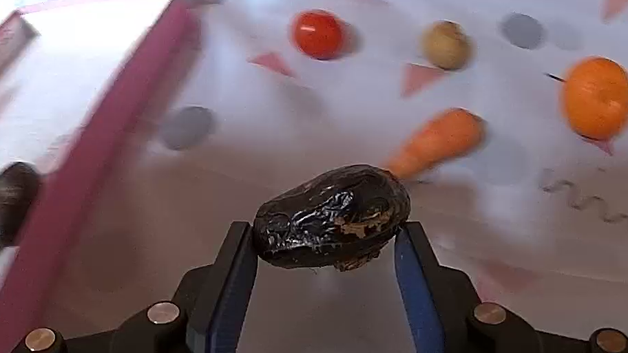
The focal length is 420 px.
Prompt: For a person standing opposite the camera and facing it, which side of the small orange at (598, 96) is the carrot on from their point of view, left or right?
[A] right [B] left
Response: [A]

Prompt: If the red tomato at (317, 33) were nudged slightly to the right from the camera's view, would the red tomato at (317, 33) and the carrot end up closer together or further apart?
[A] closer together [B] further apart
Response: [A]

Prompt: Would the small orange at (598, 96) lead if the small orange at (598, 96) and the dark wrinkled fruit at (335, 215) got reeled in toward the camera together?
[A] yes [B] no
Response: [B]

Prompt: Which horizontal direction in the camera image points from the small orange at (598, 96) toward the red tomato at (317, 33): right or left?
[A] right [B] left
Response: [B]

Prompt: If your eyes travel up the frame, which of the small orange at (598, 96) or the red tomato at (317, 33) is the final one they meet?
[A] the red tomato [B] the small orange
Response: [A]

Prompt: Would the NumPy slice img[:, :img.shape[1] // 2] include the beige round fruit at (445, 45)?
[A] no [B] yes
Response: [A]

